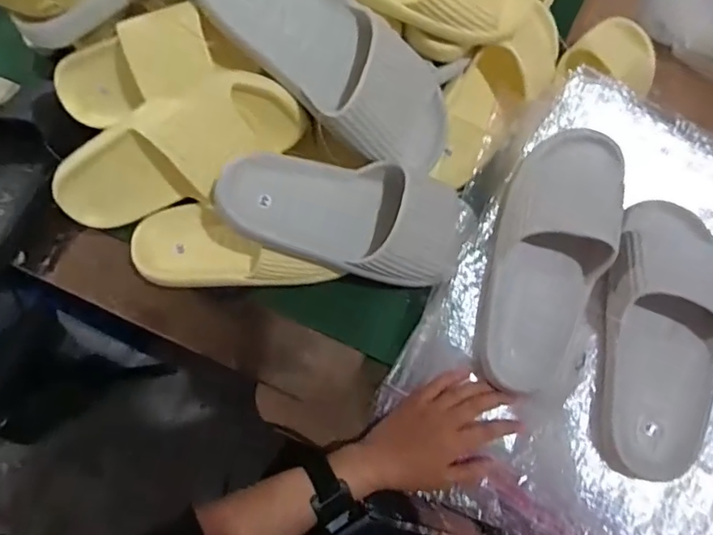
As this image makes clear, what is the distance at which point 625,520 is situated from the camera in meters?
0.44

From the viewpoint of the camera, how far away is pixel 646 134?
1.691 ft

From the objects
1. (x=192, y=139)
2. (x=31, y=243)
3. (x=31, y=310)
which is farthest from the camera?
(x=31, y=310)

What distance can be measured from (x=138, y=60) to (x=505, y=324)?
41.2 cm

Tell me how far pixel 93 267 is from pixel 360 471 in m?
0.37

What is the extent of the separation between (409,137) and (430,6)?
0.394 feet

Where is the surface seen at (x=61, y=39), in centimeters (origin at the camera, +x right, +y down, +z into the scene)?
(-28.7, -22.2, 54.4)

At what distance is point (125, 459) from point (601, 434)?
3.286ft

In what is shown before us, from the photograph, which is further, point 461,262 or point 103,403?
point 103,403

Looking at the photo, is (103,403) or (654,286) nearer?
(654,286)

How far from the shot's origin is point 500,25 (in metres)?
0.53

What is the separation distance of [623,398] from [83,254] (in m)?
0.58

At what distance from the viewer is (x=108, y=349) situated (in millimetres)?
1160

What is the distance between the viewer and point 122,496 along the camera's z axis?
3.603ft

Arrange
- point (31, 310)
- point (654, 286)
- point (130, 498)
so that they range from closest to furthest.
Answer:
point (654, 286) → point (31, 310) → point (130, 498)

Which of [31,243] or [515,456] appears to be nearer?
[515,456]

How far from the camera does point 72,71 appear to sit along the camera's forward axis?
1.851 ft

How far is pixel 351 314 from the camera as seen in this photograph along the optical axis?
21.60 inches

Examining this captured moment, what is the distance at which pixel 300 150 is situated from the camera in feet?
1.75

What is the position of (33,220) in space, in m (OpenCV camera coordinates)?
(-0.352, -0.050, 0.601)

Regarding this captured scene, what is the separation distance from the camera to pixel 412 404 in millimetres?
516

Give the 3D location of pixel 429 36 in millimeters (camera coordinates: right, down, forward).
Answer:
(74, -229, 534)
